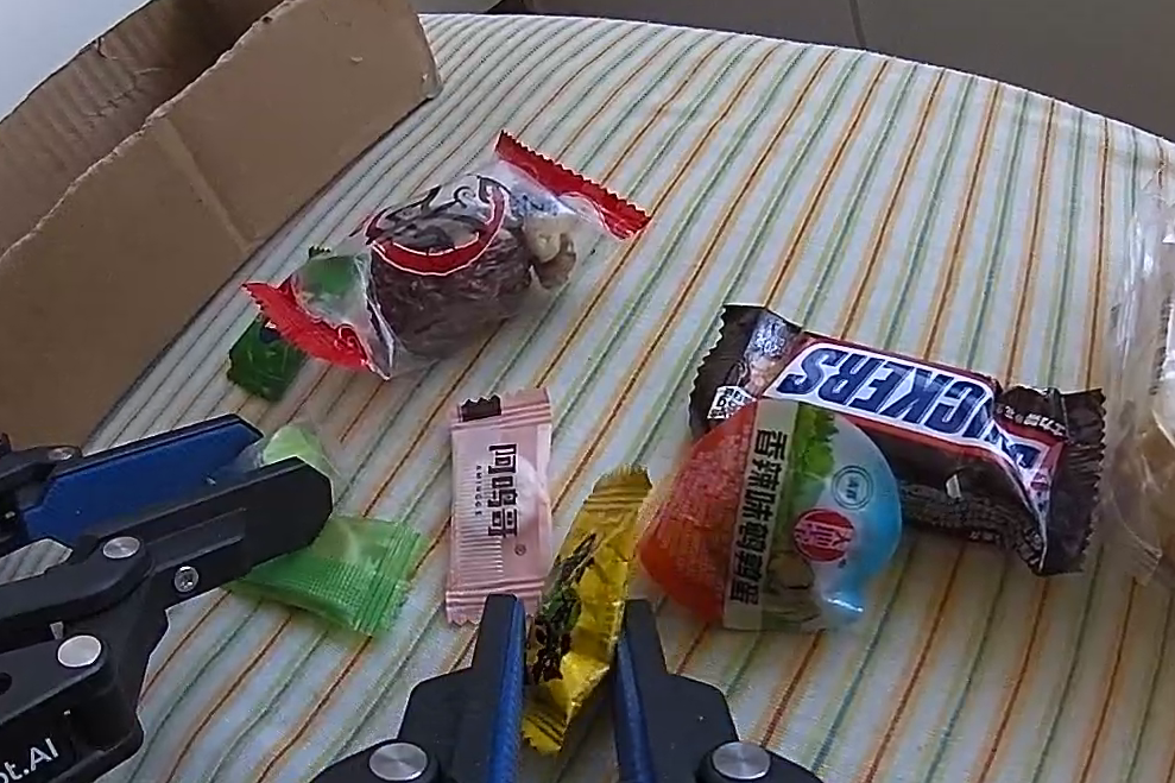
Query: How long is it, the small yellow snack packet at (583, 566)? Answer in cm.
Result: Looks like 4.7 centimetres.
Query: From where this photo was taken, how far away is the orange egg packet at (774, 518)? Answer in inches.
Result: About 4.5 inches from the camera.
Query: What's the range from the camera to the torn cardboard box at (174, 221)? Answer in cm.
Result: 18.0 centimetres from the camera.
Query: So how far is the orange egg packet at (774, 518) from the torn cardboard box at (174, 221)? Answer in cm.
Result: Approximately 17.4 centimetres.
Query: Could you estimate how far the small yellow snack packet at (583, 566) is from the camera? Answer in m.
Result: The small yellow snack packet at (583, 566) sits about 0.112 metres away.
